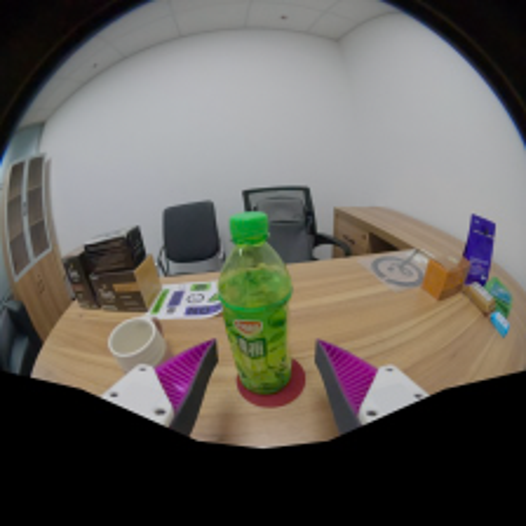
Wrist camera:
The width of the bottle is 5.2 centimetres.
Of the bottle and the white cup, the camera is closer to the bottle.
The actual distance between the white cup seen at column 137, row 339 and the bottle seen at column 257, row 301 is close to 21.4 centimetres.
